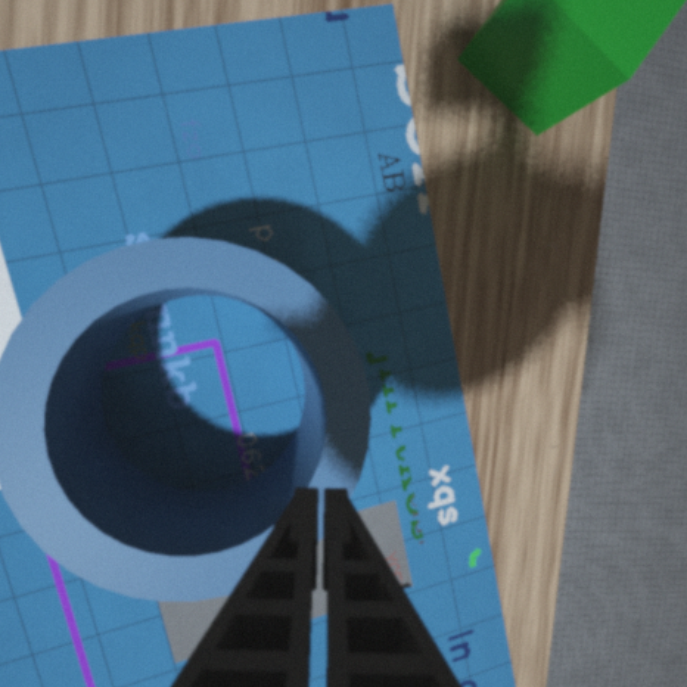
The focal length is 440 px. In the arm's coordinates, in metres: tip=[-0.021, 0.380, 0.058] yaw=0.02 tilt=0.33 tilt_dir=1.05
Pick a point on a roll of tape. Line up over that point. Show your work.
Roll of tape: pixel (84, 463)
Going straight down, the gripper lands at: (286, 422)
Error right in the picture ≈ -0.065 m
Error up in the picture ≈ -0.005 m
Picture right, in the arm's axes = (cos(yaw), sin(yaw)) = (cos(0.02), sin(0.02)) = (1.000, 0.020)
Picture up, in the arm's axes = (-sin(yaw), cos(yaw)) = (-0.020, 1.000)
Move = error right × picture right + error up × picture up = -0.065 × (1.000, 0.020) + (-0.005) × (-0.020, 1.000) = (-0.065, -0.006) m
Goal = tip + move = (-0.021, 0.380) + (-0.065, -0.006) = (-0.086, 0.374) m
Distance to move = √((-0.065)² + (-0.006)²) = 0.065 m
Lined up before moving (within 0.02 m)? 0.065 ≥ 0.02, so no
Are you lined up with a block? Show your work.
Block: pixel (563, 50)
Going straight down, the gripper lands at: (286, 422)
Error right in the picture ≈ 0.087 m
Error up in the picture ≈ 0.131 m
Picture right, in the arm's axes = (cos(yaw), sin(yaw)) = (cos(0.02), sin(0.02)) = (1.000, 0.020)
Picture up, in the arm's axes = (-sin(yaw), cos(yaw)) = (-0.020, 1.000)
Move = error right × picture right + error up × picture up = 0.087 × (1.000, 0.020) + 0.131 × (-0.020, 1.000) = (0.084, 0.133) m
Goal = tip + move = (-0.021, 0.380) + (0.084, 0.133) = (0.063, 0.513) m
Distance to move = √(0.084² + 0.133²) = 0.157 m
Lined up (within 0.02 m)? 0.157 ≥ 0.02, so no
